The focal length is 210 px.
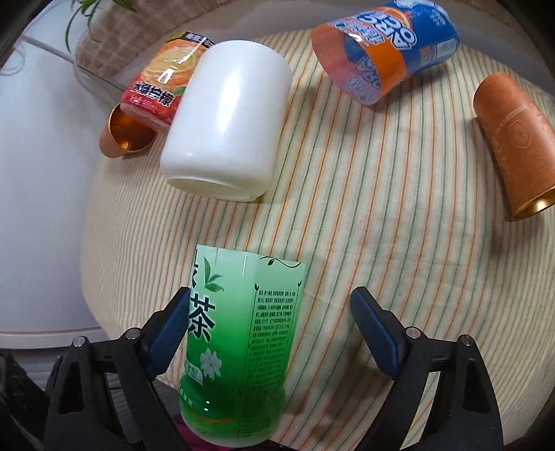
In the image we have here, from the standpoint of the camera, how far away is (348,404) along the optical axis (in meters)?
0.101

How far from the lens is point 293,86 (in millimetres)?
148

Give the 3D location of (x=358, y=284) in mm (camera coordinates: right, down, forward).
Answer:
(49, 31, 113)

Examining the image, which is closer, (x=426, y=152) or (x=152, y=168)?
(x=426, y=152)

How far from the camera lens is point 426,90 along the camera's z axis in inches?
4.12

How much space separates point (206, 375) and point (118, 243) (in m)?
0.220

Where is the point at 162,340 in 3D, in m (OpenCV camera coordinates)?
(-0.044, 0.043, 0.068)

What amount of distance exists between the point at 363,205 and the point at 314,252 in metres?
0.041

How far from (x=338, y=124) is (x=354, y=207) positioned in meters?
0.061

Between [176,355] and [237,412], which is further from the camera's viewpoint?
[176,355]

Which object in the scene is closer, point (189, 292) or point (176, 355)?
point (189, 292)

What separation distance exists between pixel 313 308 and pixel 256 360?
0.052 metres

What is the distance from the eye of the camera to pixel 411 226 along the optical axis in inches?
4.15

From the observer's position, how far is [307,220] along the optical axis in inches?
5.15

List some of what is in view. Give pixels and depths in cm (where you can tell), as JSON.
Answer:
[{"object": "white cup", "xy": [225, 118], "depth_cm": 9.2}, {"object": "green tea cup", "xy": [239, 333], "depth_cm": 7.9}, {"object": "blue-orange cup", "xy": [385, 48]}]

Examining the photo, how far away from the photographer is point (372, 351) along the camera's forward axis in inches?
3.06

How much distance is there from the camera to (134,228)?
0.204 m

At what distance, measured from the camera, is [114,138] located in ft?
0.585
